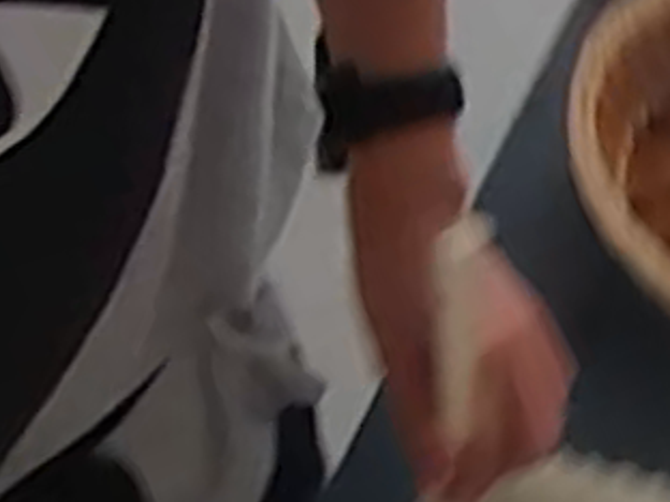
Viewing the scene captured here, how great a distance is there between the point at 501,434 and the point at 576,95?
0.781 feet

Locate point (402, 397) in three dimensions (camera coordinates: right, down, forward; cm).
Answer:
(3.1, 6.6, 60.6)

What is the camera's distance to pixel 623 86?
76.2cm

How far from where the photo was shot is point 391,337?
611 millimetres

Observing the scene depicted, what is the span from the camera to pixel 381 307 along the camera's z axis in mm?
611

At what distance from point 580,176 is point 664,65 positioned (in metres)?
0.138

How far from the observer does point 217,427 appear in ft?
1.855

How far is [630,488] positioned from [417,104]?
0.201m

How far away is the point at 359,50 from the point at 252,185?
5.73 inches

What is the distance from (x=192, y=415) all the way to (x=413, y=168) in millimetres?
149

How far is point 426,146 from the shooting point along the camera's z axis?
0.604 m

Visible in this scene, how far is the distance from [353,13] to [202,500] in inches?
8.56

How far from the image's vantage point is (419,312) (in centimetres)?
60.8

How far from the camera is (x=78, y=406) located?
1.450 ft

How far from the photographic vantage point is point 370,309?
0.614 metres

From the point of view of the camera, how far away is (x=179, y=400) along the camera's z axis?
21.48 inches

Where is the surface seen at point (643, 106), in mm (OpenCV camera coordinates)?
(187, -88, 795)

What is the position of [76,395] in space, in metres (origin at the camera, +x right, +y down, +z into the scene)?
(-0.082, 0.046, 0.439)
